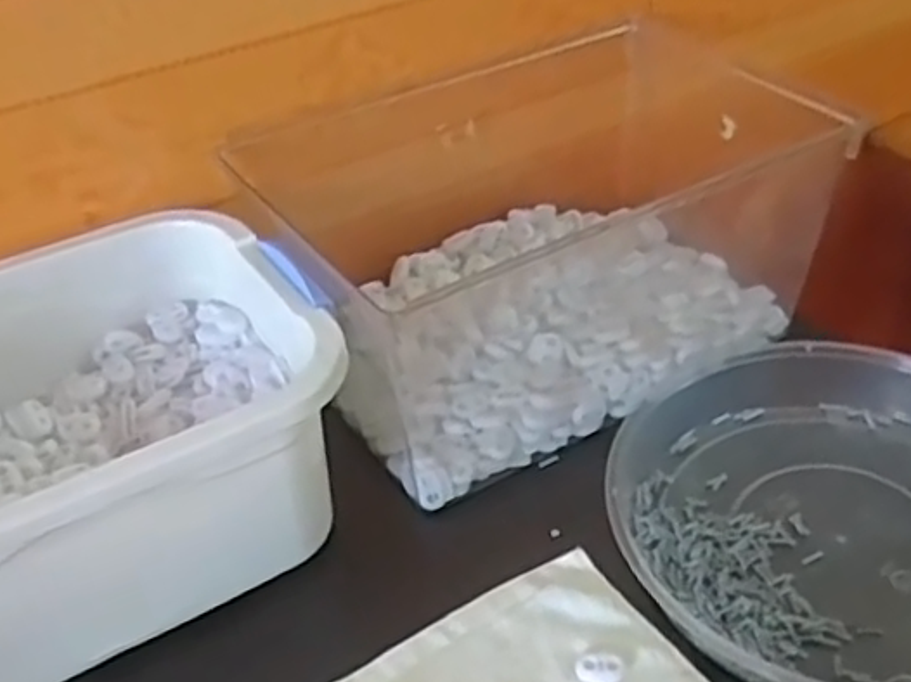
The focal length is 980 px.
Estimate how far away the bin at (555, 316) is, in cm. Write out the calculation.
Edges: (337, 393), (860, 147)
True size ≈ 34.6 cm
Size in pixels = √((860 − 337)² + (393 − 147)²) = 578 px
Distance = focal length × true size / size in pixels = 980 × 34.6 / 578 = 58.7 cm
